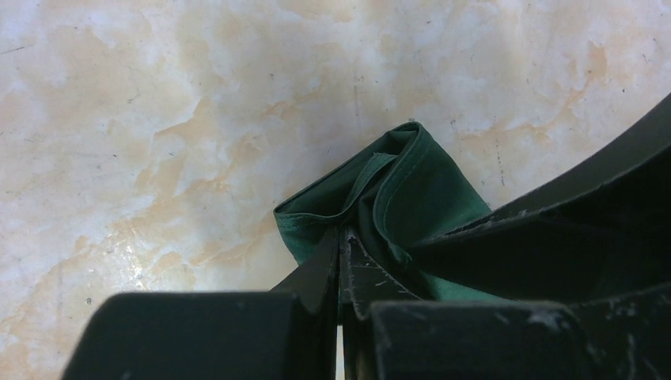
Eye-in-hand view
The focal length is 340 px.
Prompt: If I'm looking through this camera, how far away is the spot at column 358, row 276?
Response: Estimated at 8.9 cm.

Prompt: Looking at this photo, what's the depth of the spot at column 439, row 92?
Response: Estimated at 17.2 cm.

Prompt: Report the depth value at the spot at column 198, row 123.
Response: I'd say 15.4 cm.

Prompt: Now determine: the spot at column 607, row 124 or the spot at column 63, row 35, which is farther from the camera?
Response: That would be the spot at column 607, row 124.

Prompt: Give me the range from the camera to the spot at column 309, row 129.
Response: It's about 16.2 cm away.

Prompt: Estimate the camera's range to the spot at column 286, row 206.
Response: Maybe 15.7 cm.

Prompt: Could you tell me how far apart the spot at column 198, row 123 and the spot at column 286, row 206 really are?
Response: ~5.4 cm

